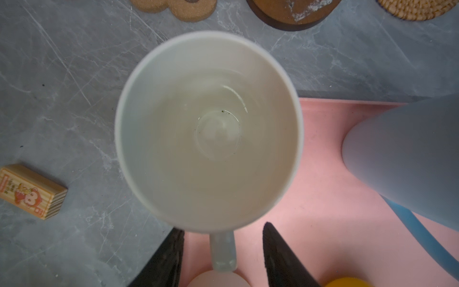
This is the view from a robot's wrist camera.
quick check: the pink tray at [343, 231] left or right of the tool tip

Right

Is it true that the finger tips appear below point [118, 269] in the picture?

No

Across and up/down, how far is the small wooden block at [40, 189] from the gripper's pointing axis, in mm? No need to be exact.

185 mm to the left / 27 mm down

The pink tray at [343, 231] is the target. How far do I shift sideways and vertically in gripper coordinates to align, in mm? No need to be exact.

132 mm to the right / 74 mm down

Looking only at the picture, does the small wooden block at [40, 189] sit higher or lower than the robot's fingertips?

Higher

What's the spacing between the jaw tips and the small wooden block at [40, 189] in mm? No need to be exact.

~198 mm

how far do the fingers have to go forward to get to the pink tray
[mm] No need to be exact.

~52 mm

